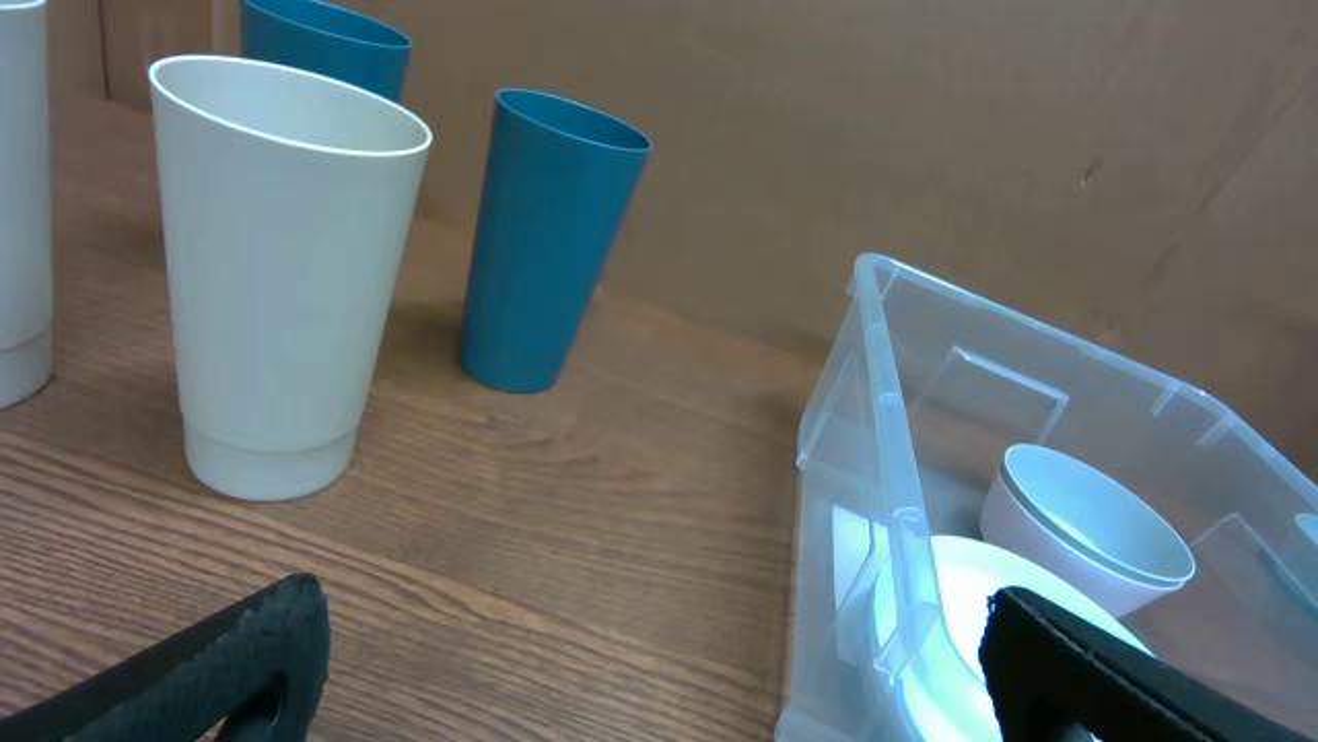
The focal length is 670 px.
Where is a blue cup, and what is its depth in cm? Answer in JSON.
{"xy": [565, 163], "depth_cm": 34.0}
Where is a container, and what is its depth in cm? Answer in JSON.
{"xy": [954, 380], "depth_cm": 49.0}
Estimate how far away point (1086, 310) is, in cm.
58.6
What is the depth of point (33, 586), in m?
0.228
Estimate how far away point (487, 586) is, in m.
0.292
